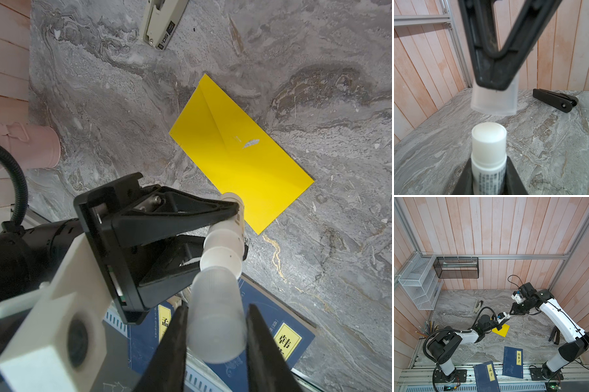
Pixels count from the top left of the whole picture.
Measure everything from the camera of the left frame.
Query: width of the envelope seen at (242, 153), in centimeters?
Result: 10.9 centimeters
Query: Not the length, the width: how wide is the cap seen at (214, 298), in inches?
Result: 0.8 inches
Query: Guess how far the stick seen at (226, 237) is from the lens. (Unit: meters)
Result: 0.128 meters
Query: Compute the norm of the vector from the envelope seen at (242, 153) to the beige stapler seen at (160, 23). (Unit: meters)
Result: 0.222 meters
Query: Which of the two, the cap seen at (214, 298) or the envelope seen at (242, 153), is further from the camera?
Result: the envelope
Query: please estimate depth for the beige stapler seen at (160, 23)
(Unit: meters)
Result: 0.333 meters
